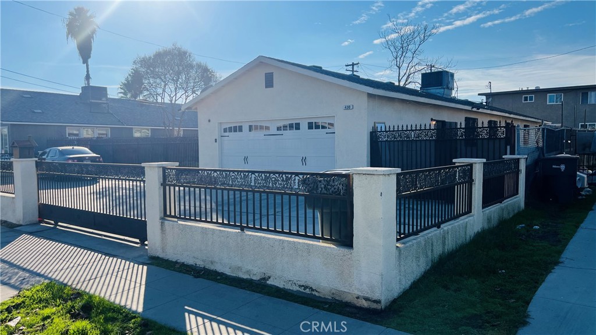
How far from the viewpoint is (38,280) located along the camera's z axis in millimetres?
5832

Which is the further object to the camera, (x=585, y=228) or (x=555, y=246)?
(x=585, y=228)

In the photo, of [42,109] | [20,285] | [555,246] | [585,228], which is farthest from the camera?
[42,109]

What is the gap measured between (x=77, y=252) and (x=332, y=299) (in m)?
4.90

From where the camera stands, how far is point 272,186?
17.9 ft

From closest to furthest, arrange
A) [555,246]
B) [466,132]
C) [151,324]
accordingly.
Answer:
[151,324]
[555,246]
[466,132]

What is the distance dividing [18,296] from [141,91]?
36820mm

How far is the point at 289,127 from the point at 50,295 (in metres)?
9.09

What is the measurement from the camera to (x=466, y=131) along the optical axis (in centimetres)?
1034

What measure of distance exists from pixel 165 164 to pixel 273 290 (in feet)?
9.58

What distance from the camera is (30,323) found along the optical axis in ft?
14.4

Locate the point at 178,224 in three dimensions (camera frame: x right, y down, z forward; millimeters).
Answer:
(-1873, 893, 6492)

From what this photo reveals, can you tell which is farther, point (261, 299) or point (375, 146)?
point (375, 146)

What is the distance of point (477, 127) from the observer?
10.1 m

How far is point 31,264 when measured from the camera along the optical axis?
6621mm

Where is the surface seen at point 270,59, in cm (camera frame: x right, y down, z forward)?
(-86, -344, 1318)

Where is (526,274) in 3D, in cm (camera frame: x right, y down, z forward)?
(303, 142, 549)

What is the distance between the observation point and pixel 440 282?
5148 millimetres

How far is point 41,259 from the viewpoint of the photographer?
689 cm

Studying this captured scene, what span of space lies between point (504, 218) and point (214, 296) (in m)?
6.30

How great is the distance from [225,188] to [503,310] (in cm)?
378

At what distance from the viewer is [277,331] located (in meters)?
4.12
